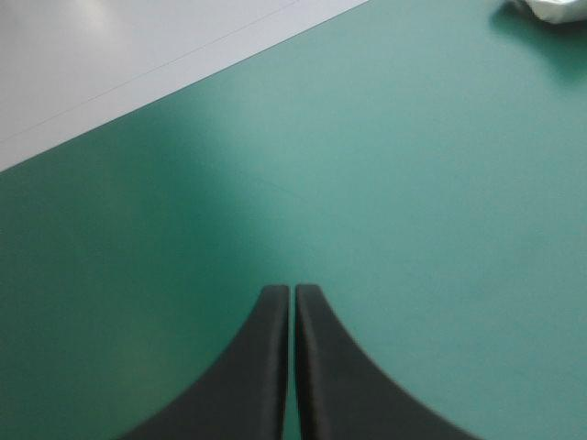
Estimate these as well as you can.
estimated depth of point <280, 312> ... 10 centimetres
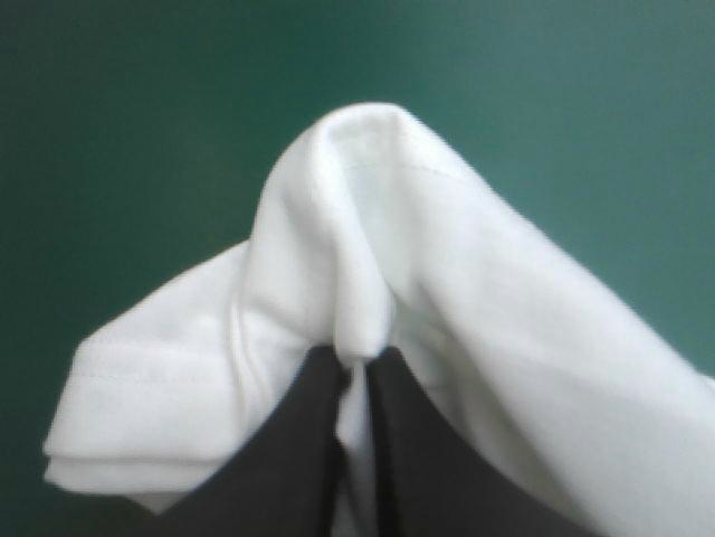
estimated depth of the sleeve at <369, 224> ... 13 centimetres
